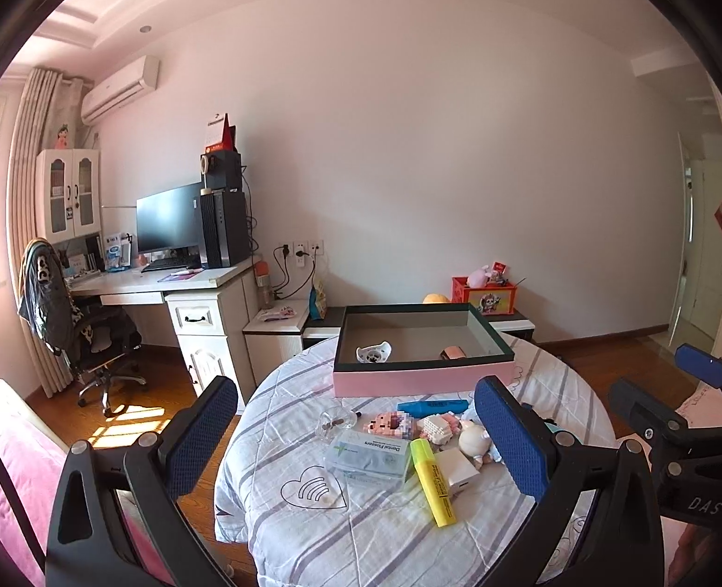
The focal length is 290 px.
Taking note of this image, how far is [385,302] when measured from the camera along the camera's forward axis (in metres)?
1.634

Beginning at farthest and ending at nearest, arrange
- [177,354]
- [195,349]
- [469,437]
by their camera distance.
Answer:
[177,354] → [195,349] → [469,437]

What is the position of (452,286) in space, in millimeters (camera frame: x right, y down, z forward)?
(523, -39, 1581)

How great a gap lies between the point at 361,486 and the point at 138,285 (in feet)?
4.623

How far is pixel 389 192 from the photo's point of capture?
146.2 centimetres

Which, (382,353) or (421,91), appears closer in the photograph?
(382,353)

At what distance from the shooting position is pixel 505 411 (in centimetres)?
8.2

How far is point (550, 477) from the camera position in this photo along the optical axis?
0.170 ft

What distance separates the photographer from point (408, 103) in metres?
1.319

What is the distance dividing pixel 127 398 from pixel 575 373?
83.20 inches

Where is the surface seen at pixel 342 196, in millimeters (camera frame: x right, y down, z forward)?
(-98, -516, 1473)

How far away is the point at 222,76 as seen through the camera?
4.105ft

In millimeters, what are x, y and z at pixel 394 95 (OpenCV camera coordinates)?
(192, -1099, 1307)

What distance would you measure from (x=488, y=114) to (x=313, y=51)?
1091 mm

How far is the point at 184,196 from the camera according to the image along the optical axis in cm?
131.7

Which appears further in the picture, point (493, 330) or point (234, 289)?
point (234, 289)

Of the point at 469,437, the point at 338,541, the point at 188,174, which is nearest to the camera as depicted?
the point at 338,541

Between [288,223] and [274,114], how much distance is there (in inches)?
26.05

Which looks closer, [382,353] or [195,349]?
[382,353]

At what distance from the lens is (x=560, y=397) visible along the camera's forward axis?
0.342 meters

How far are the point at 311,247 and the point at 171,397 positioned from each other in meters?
1.239

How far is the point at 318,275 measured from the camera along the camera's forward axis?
1591mm

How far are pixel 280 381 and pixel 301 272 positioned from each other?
1181 mm
